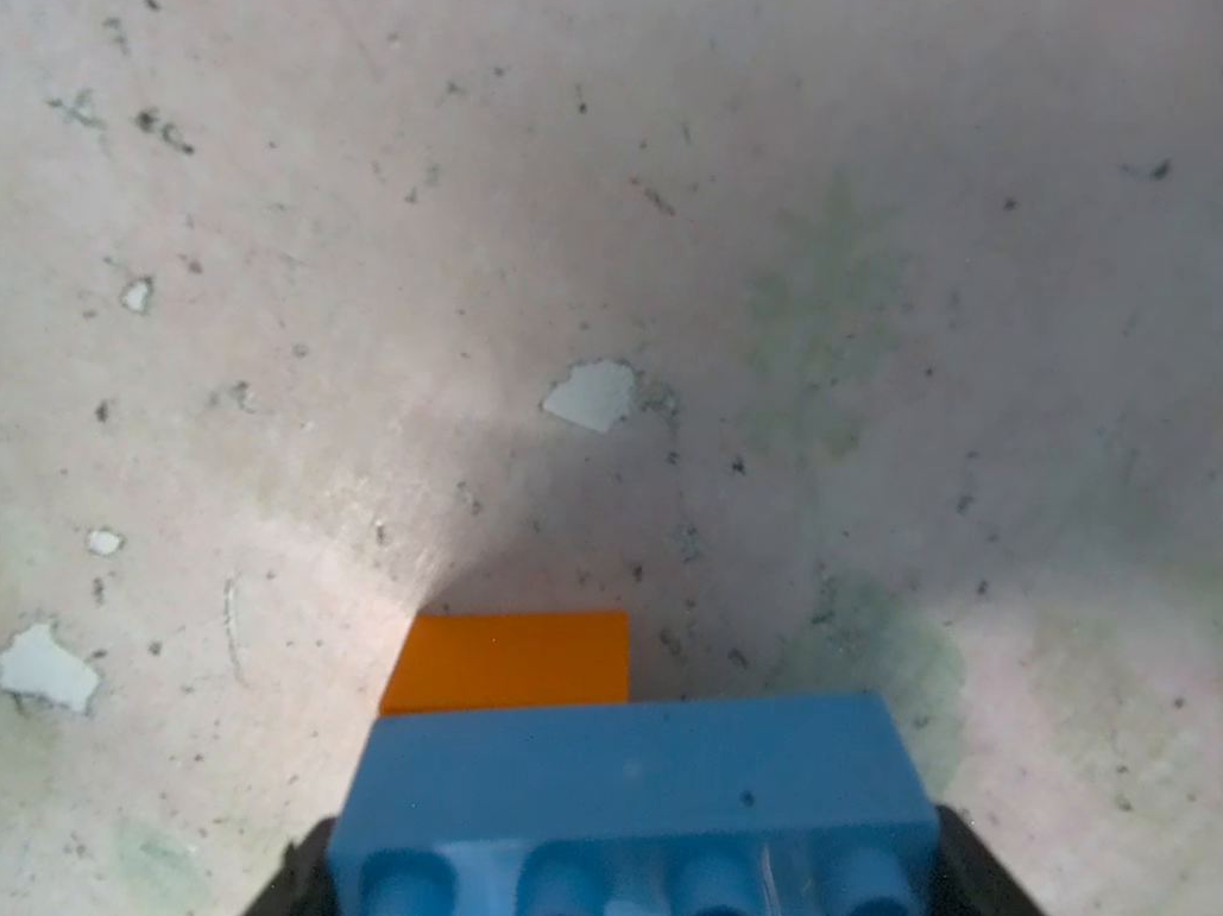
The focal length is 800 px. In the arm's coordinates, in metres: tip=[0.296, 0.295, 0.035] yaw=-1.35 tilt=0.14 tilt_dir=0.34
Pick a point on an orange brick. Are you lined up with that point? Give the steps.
Orange brick: pixel (473, 662)
Spot straight below the gripper: (620, 843)
Gap right in the image ≈ -0.020 m
Gap up in the image ≈ 0.012 m
Image right, in the arm's axes = (cos(yaw), sin(yaw)) = (cos(-1.35), sin(-1.35)) = (0.219, -0.976)
Image up, in the arm's axes = (-sin(yaw), cos(yaw)) = (0.976, 0.219)
Move = gap right * image right + gap up * image up = -0.020 * (0.219, -0.976) + 0.012 * (0.976, 0.219) = (0.007, 0.022) m
Goal = tip + move = (0.296, 0.295) + (0.007, 0.022) = (0.303, 0.317) m
Distance to move = sqrt(0.007^2 + 0.022^2) = 0.023 m
Lined up (within 0.02 m)? 0.023 >= 0.02, so no
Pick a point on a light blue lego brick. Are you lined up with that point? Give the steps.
Light blue lego brick: pixel (687, 859)
Spot straight below the gripper: (620, 843)
Gap right in the image ≈ 0.007 m
Gap up in the image ≈ 0.013 m
Image right, in the arm's axes = (cos(yaw), sin(yaw)) = (cos(-1.35), sin(-1.35)) = (0.219, -0.976)
Image up, in the arm's axes = (-sin(yaw), cos(yaw)) = (0.976, 0.219)
Move = gap right * image right + gap up * image up = 0.007 * (0.219, -0.976) + 0.013 * (0.976, 0.219) = (0.014, -0.004) m
Goal = tip + move = (0.296, 0.295) + (0.014, -0.004) = (0.310, 0.291) m
Distance to move = sqrt(0.014^2 + (-0.004)^2) = 0.015 m
Lined up (within 0.02 m)? 0.015 < 0.02, so yes
